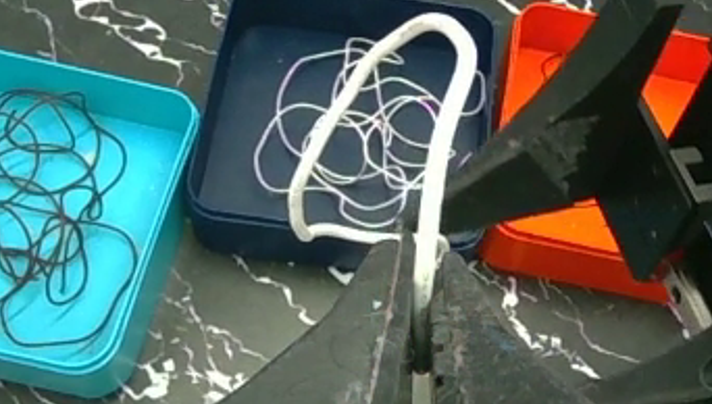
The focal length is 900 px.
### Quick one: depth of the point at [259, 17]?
Roughly 66.0 centimetres.

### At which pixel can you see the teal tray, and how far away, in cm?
[155, 242], 53.8 centimetres

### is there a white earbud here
Nope.

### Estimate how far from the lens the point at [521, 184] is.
Roughly 30.1 centimetres.

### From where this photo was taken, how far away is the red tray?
Roughly 55.4 centimetres.

